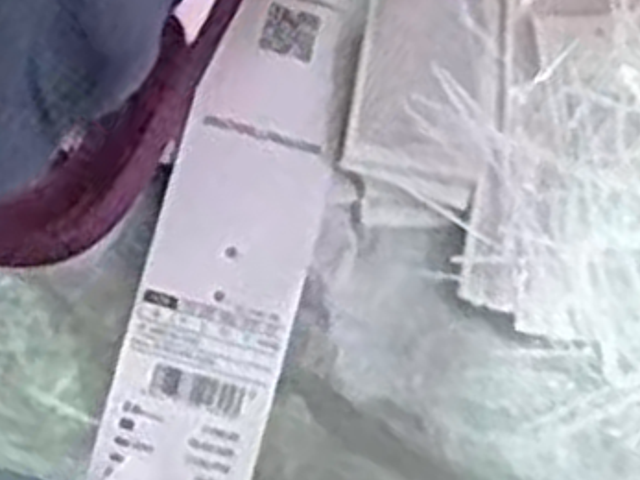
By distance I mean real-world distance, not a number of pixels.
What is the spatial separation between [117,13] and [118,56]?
0.01 m

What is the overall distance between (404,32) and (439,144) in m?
0.04

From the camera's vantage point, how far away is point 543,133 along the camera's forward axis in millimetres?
409

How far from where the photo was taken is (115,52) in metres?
0.28

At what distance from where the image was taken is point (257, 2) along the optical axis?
1.397ft

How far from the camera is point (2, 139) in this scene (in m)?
0.27

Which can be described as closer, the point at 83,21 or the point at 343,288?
the point at 83,21

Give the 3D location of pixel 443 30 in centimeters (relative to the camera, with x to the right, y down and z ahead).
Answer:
(3.5, -6.0, 41.8)

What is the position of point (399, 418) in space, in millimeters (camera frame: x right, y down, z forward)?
(22, 51, 408)

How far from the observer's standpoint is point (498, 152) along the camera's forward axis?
40.9 centimetres

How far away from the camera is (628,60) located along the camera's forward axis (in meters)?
0.41

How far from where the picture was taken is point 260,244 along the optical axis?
40.4 centimetres

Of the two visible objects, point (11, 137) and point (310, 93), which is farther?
point (310, 93)

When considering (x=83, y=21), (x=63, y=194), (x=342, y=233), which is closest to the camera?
(x=83, y=21)

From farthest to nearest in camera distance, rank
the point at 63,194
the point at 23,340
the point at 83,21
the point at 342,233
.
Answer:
1. the point at 23,340
2. the point at 342,233
3. the point at 63,194
4. the point at 83,21

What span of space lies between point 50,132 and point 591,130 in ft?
0.58

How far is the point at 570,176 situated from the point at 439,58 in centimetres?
5.0

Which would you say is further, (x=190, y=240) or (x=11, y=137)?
(x=190, y=240)

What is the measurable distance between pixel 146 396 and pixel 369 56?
0.12 meters

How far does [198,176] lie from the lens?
1.337ft

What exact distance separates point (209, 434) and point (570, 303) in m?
0.10

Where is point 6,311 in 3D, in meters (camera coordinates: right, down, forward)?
(-0.101, 0.023, 0.455)

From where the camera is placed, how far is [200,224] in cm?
40.3
